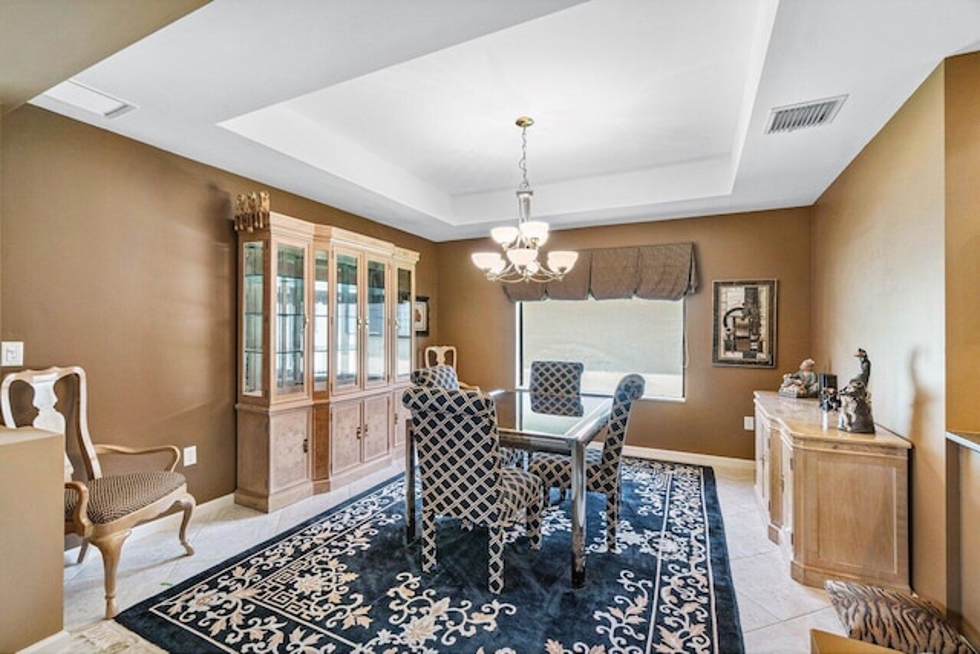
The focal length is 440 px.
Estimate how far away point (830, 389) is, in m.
2.802
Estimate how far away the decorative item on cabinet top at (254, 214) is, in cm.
321.9
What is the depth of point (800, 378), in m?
3.436
